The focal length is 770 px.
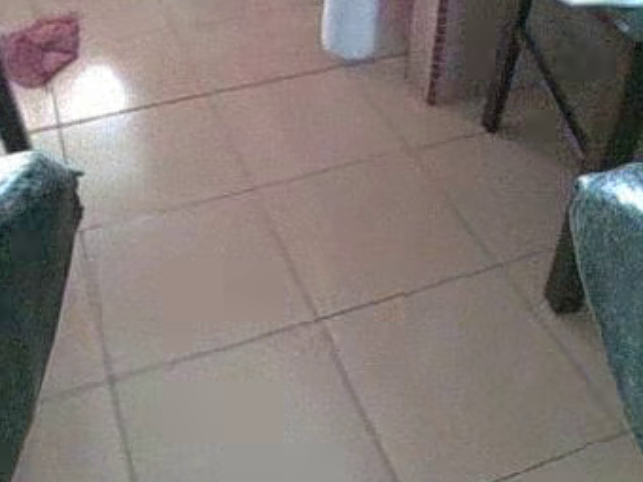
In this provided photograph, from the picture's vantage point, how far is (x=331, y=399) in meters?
0.93

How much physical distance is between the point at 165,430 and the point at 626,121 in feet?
2.01

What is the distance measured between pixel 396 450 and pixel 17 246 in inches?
33.68

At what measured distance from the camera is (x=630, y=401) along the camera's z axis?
9.2 cm

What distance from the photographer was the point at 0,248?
74 millimetres

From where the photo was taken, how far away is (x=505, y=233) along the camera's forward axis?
1.11 meters

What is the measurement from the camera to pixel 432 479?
2.868 ft

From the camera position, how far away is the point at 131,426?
2.973 ft

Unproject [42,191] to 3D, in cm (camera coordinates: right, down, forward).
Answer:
(-3.2, -0.6, 8.7)

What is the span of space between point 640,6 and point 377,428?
53.7 centimetres

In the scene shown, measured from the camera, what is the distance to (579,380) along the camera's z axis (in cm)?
95.1

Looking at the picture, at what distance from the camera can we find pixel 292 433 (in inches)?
35.59

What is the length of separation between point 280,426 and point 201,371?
12.1 cm

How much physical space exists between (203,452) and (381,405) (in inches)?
8.32

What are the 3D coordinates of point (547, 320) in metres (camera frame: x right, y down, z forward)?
(0.286, 0.099, 1.008)

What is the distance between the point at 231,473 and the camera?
0.87 metres

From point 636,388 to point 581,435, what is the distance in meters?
0.88

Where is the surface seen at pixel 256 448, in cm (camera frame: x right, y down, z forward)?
(-7.5, 23.3, 89.2)
